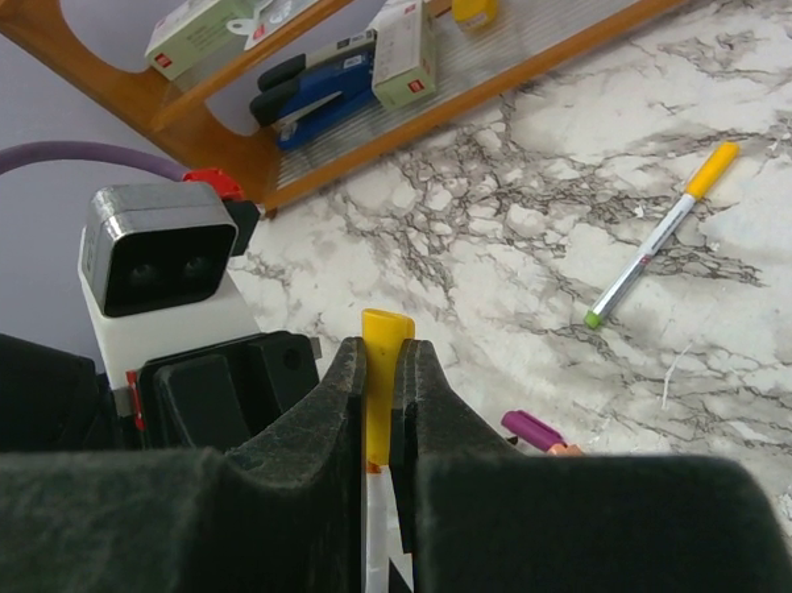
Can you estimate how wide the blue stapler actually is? 2.5 inches
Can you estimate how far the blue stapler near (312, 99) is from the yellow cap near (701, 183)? 16.0 inches
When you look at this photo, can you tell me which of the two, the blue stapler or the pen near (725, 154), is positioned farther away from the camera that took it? the blue stapler
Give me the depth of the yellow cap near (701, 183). 14.0 inches
